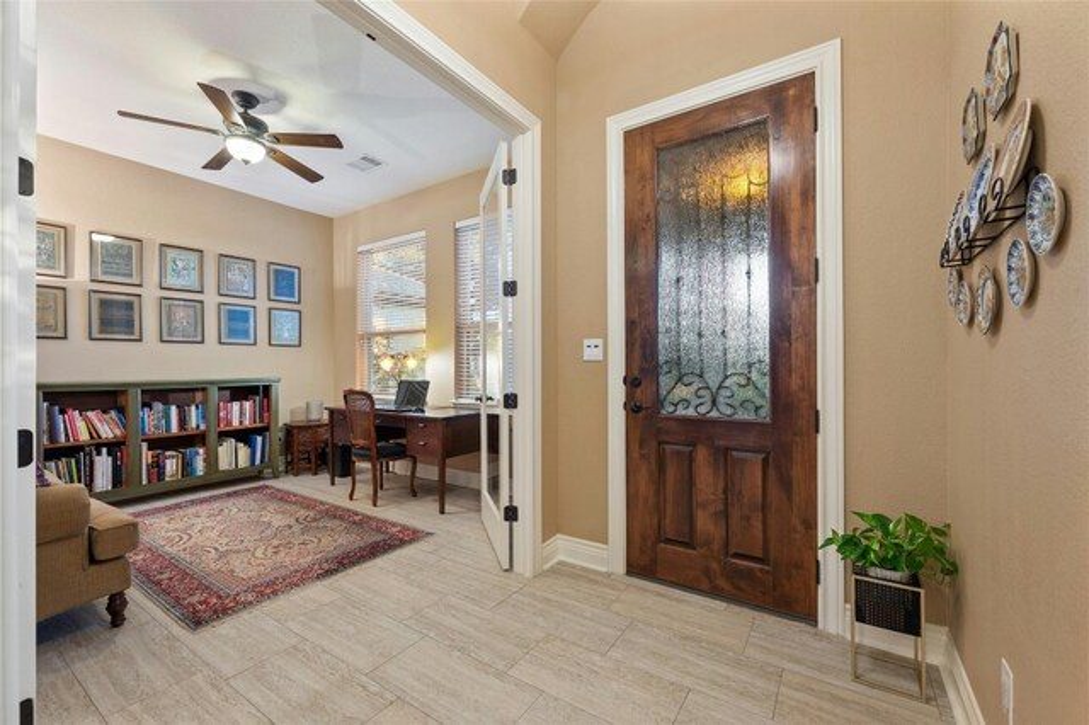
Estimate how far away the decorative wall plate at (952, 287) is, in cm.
165.0
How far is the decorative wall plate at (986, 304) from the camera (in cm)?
131.7
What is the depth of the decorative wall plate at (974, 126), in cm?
142.7
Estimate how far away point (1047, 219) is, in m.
0.96
